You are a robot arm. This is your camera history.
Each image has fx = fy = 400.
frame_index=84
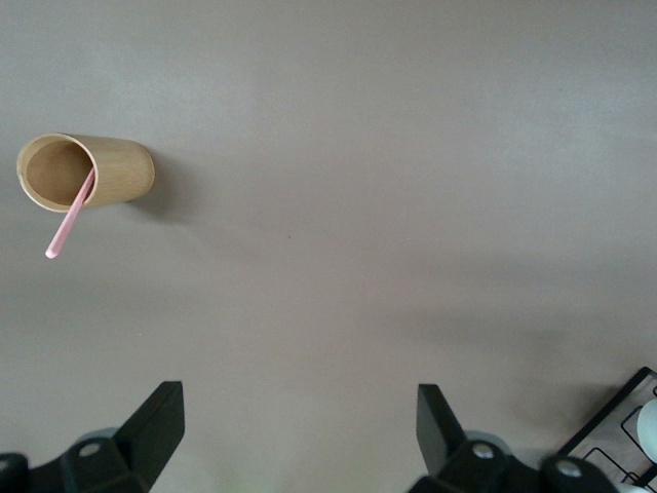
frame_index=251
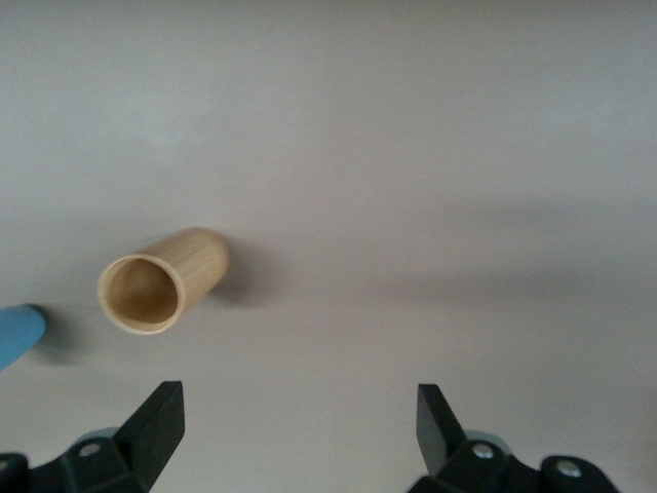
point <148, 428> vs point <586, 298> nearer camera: point <148, 428>
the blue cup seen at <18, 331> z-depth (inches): 19.2
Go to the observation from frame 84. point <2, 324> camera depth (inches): 22.7
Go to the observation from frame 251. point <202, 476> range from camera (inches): 22.8
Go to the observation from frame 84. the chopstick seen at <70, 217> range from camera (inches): 14.8
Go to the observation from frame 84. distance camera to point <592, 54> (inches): 18.7
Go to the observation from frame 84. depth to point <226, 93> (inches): 19.6
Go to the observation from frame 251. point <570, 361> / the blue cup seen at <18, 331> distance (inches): 27.0
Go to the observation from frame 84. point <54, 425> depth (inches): 24.1
